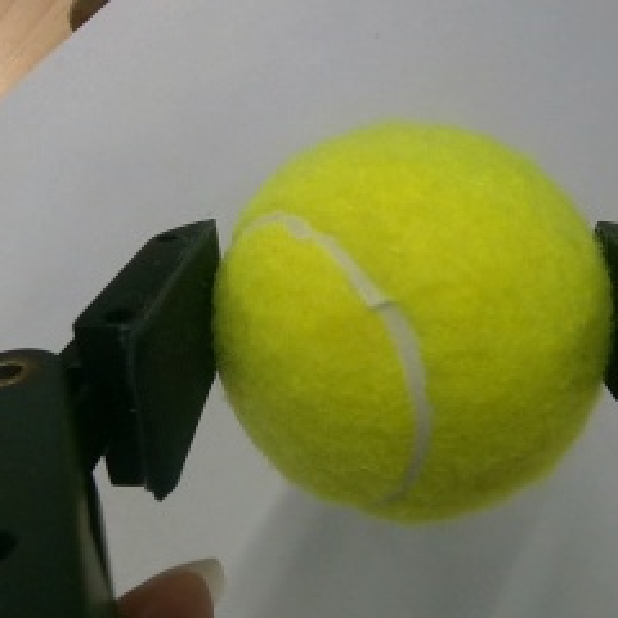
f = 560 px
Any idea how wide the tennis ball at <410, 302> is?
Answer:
3 inches.
